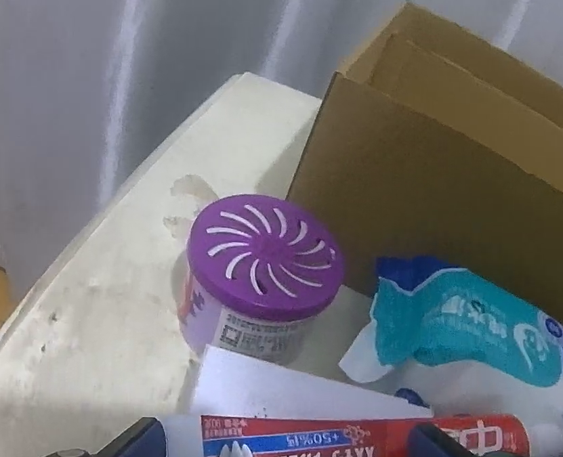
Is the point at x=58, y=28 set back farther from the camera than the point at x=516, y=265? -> Yes
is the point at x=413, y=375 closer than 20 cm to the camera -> Yes
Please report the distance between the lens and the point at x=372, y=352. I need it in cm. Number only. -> 17.9
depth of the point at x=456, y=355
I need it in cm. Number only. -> 16.6
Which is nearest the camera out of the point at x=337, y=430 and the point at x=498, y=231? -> point at x=337, y=430
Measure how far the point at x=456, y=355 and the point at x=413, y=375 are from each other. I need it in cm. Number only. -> 1.8
